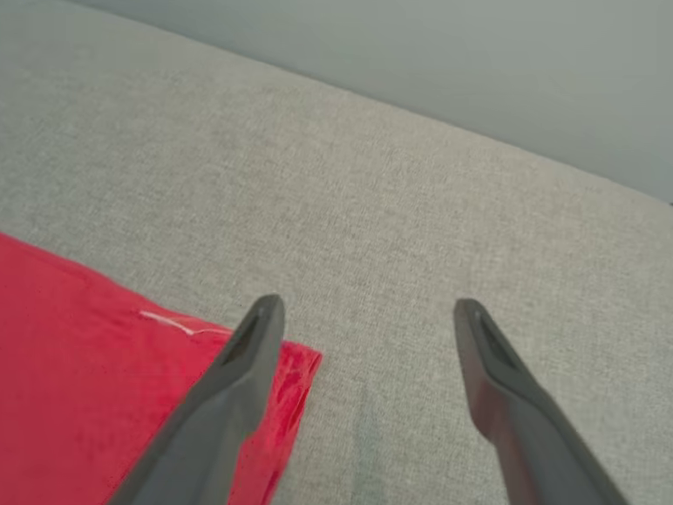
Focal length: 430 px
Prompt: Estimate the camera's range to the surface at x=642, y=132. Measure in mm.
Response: about 435 mm

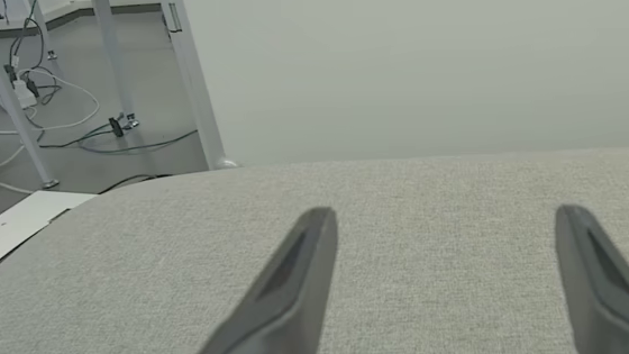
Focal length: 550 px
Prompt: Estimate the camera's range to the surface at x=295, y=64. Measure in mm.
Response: about 712 mm

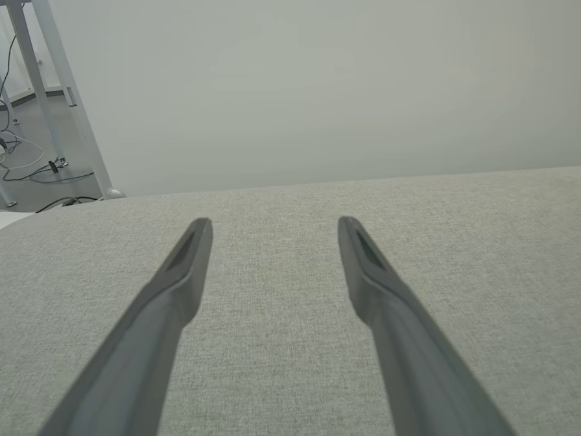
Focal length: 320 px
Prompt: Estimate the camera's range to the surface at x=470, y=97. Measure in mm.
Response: about 571 mm

